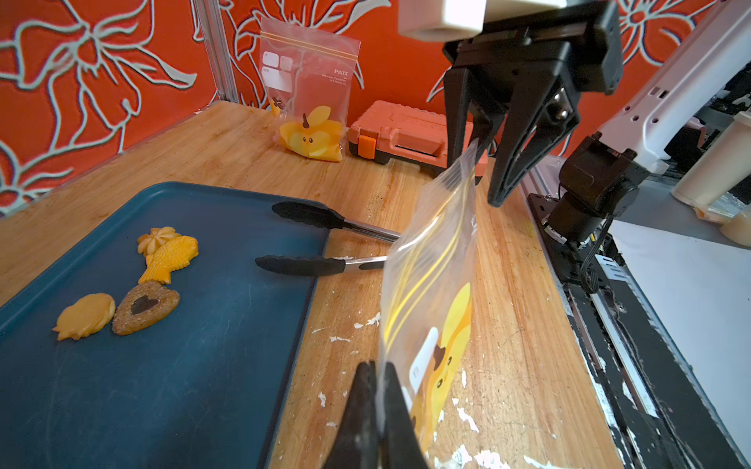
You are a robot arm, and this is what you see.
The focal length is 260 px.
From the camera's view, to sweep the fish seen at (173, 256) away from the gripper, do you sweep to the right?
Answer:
no
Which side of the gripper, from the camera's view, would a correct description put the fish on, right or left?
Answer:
left
